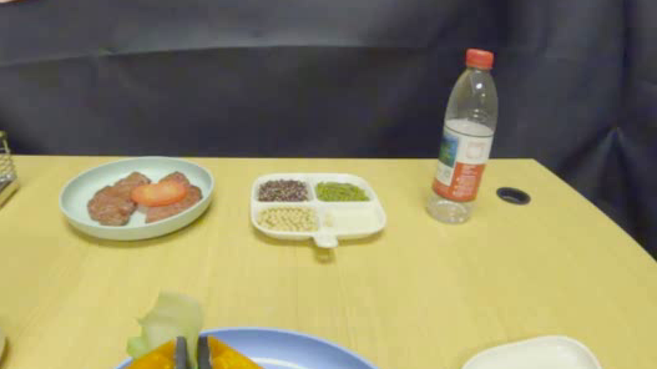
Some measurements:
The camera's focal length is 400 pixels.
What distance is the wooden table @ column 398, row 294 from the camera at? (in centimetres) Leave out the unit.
37.6

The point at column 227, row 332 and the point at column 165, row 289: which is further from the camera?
point at column 165, row 289

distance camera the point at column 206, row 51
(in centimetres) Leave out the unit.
68.0

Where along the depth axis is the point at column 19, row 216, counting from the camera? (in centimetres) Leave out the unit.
41.0

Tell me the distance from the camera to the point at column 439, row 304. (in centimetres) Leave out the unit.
36.3

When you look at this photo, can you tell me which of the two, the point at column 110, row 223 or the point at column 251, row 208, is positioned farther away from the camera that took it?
point at column 251, row 208

